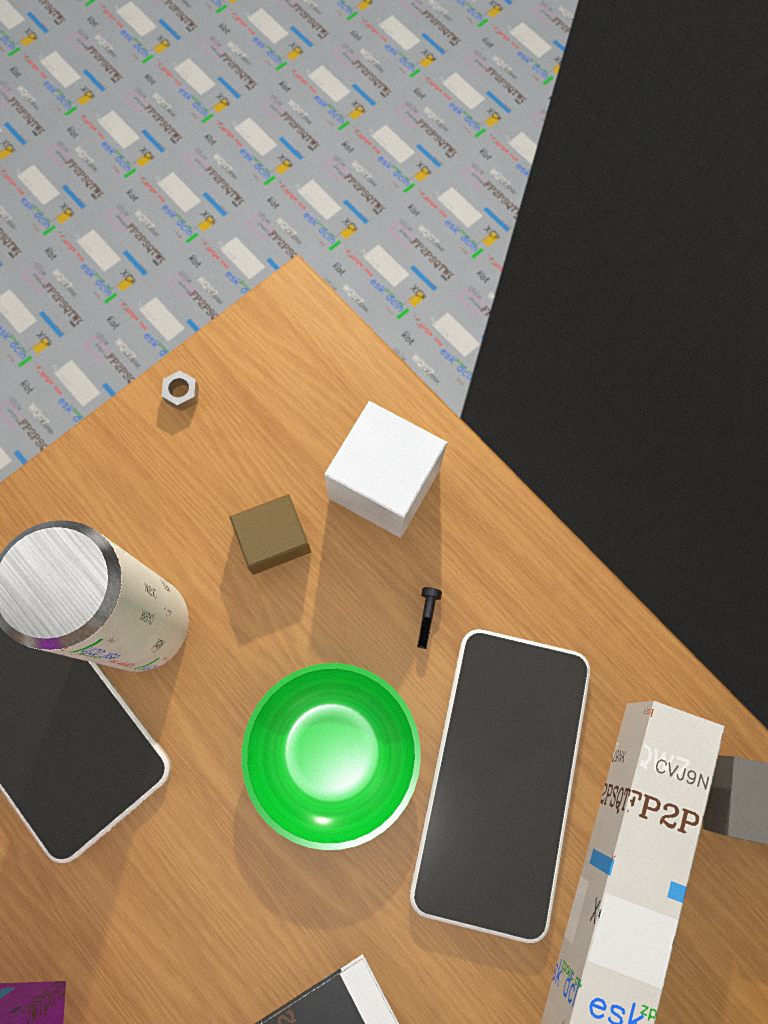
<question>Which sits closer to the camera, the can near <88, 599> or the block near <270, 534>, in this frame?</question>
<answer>The can.</answer>
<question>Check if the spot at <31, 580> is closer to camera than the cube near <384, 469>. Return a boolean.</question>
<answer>True</answer>
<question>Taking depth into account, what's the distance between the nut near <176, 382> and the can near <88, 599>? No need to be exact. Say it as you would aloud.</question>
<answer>Twenty centimetres.</answer>
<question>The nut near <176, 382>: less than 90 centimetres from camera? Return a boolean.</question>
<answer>True</answer>
